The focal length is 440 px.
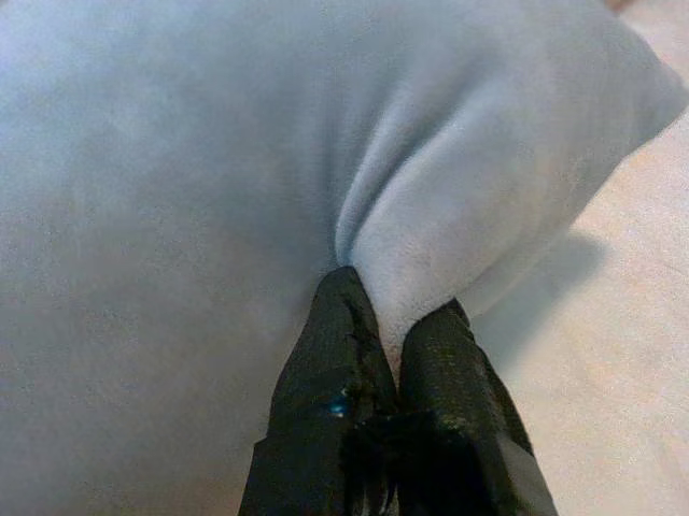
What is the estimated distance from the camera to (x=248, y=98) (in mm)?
99

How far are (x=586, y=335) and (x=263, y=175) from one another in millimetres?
280

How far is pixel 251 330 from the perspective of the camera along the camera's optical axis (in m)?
0.10

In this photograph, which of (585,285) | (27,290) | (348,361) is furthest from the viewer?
(585,285)

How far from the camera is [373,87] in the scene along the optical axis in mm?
97

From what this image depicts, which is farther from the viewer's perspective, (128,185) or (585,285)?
(585,285)

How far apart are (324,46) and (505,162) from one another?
48 millimetres

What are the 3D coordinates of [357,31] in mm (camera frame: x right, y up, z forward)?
(3, 50, 98)

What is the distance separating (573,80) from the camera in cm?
11.4

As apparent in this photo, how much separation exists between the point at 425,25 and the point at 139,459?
0.11 meters

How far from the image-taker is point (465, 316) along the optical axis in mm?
79

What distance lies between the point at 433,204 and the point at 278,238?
0.04m

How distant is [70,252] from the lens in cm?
8.7

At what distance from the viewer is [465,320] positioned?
7.7 centimetres

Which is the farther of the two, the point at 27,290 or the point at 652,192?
the point at 652,192

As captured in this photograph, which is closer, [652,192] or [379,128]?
[379,128]

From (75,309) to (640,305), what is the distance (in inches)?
13.70

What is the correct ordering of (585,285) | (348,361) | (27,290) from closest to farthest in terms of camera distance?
(348,361)
(27,290)
(585,285)

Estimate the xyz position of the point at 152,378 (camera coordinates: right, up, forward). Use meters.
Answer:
(-0.039, -0.026, 0.089)

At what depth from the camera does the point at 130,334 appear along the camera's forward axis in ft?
0.29

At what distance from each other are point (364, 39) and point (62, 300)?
8.5 cm

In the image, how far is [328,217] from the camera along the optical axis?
102 millimetres

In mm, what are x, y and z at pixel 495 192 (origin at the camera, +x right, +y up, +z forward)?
(31, 12, 89)
